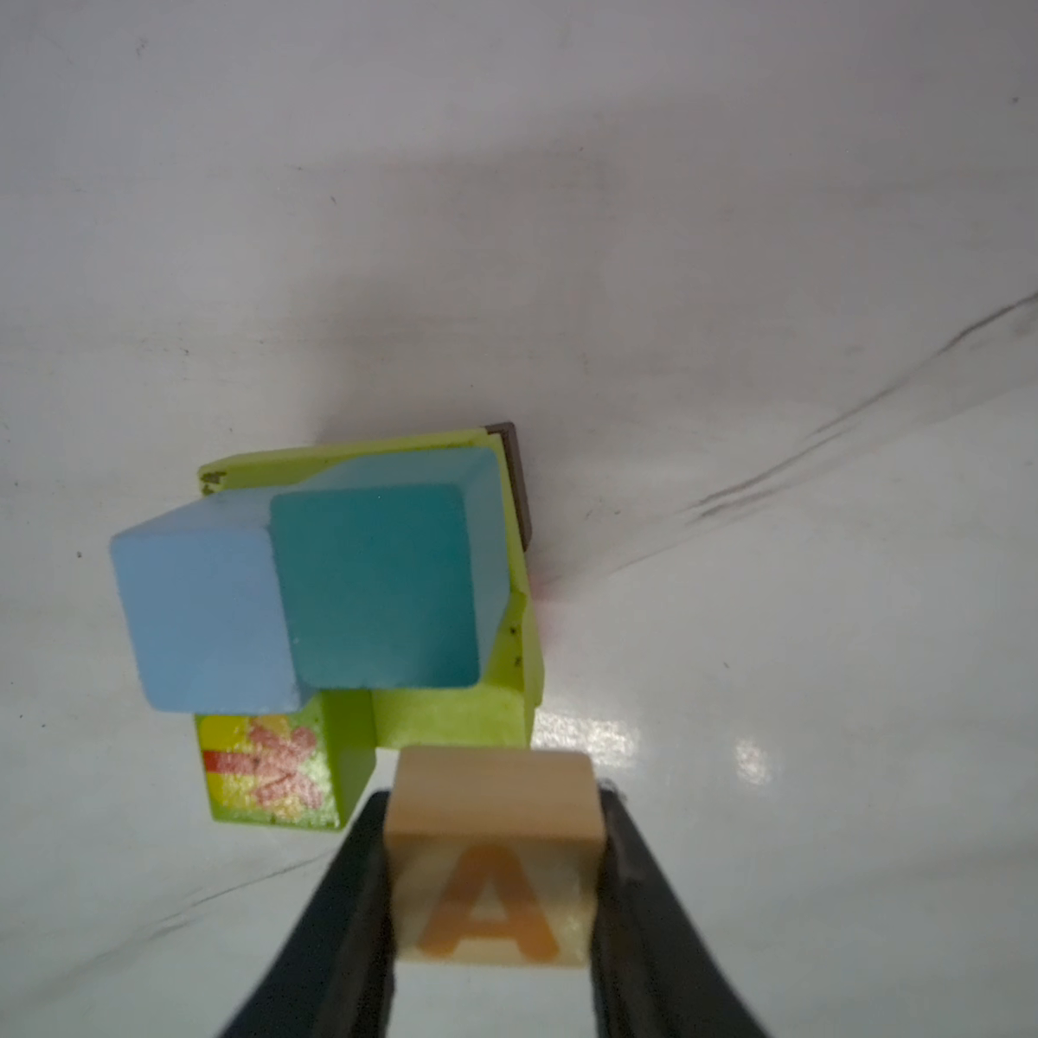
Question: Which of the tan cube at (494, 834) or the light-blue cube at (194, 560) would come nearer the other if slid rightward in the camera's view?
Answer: the light-blue cube

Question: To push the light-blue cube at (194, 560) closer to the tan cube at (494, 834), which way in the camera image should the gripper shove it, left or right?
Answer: right

